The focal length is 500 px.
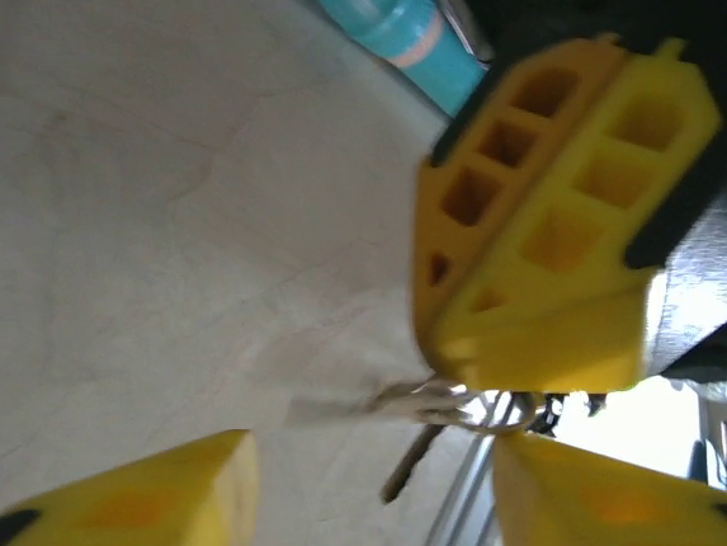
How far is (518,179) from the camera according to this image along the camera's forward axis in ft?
0.28

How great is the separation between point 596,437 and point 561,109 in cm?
46.3

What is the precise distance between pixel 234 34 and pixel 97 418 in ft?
0.54

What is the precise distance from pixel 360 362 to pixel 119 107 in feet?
0.52

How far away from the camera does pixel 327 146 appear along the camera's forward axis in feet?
0.83

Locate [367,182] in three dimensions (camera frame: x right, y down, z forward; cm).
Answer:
(0.2, -4.9, 27.1)

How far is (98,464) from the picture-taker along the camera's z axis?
0.566 feet

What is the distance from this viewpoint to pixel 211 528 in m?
0.07

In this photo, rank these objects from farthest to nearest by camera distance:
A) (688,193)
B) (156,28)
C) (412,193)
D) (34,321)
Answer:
(412,193) → (156,28) → (34,321) → (688,193)

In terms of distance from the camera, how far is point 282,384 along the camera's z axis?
0.23 m

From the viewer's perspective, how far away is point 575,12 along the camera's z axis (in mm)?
97

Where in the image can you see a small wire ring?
(478,409)

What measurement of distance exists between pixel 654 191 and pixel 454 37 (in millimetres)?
231

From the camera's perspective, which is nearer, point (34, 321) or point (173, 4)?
point (34, 321)

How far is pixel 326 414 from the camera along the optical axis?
24.3cm

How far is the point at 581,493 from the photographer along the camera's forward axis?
0.07 m

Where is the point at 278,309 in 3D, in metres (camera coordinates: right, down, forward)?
(-0.038, 0.016, 0.227)

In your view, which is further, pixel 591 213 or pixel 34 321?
pixel 34 321
